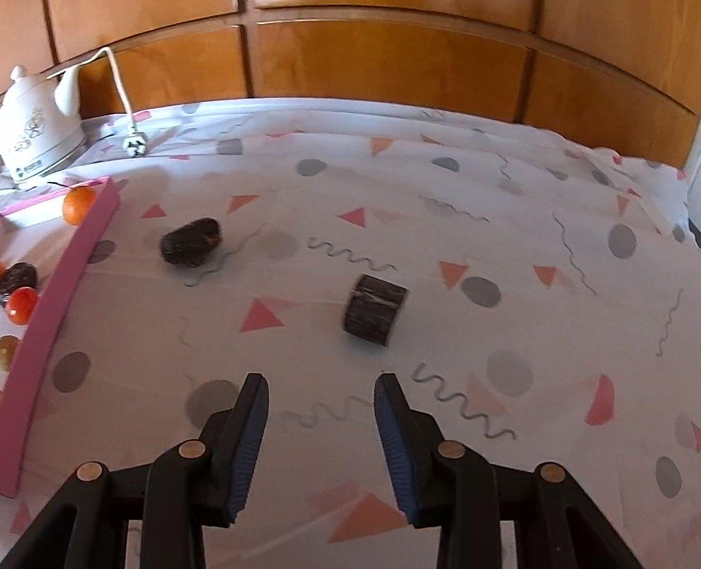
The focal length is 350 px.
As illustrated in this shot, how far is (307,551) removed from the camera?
0.12 meters

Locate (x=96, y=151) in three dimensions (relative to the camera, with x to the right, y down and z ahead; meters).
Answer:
(-0.384, -0.210, 0.405)

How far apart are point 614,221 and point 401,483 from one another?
305mm

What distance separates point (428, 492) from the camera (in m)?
0.07

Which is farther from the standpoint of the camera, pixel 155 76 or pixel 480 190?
pixel 155 76

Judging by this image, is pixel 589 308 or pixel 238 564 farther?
pixel 589 308

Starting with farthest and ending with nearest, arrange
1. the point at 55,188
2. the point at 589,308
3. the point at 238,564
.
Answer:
the point at 55,188 → the point at 589,308 → the point at 238,564

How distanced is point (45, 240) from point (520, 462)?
42.7cm

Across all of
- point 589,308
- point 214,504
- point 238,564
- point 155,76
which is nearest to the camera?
point 214,504

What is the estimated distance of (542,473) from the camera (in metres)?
0.07

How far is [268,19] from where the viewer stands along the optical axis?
363 mm

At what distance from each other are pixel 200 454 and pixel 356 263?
19.2cm

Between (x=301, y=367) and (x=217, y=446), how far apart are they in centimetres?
11.2

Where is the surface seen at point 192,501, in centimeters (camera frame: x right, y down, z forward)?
(-3.2, 4.6, 5.8)

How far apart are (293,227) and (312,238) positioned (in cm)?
2.0

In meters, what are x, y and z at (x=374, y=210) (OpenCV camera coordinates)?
(0.022, -0.063, 0.298)

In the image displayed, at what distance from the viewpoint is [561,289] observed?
241 mm

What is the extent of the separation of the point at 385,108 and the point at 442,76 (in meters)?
0.09

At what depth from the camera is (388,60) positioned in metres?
0.39

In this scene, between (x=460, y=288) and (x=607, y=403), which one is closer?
(x=607, y=403)

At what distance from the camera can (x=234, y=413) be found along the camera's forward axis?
8.9 centimetres

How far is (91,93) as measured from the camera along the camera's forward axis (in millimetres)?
413

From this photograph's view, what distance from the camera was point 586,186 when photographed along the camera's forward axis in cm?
32.5
